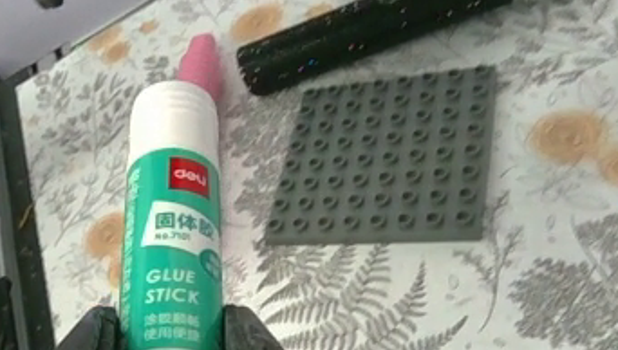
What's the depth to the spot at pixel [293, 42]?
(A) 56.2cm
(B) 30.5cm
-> A
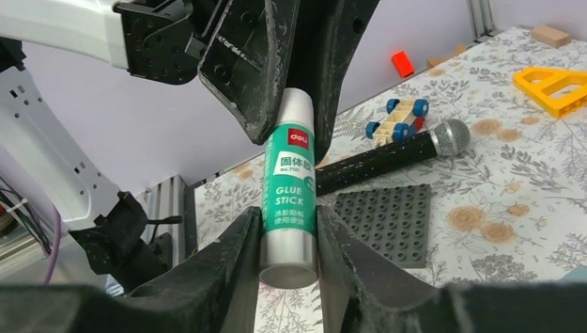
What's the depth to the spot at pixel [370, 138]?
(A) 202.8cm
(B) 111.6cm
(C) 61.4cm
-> C
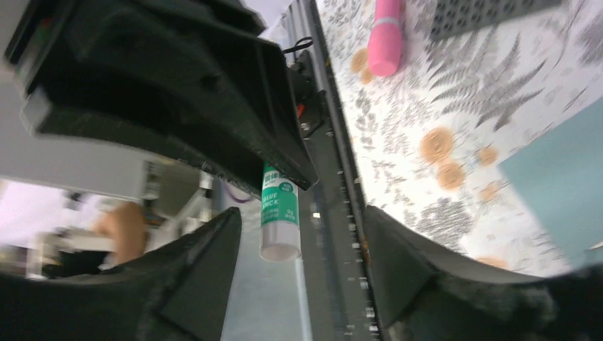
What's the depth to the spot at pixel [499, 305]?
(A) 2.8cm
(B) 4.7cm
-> B
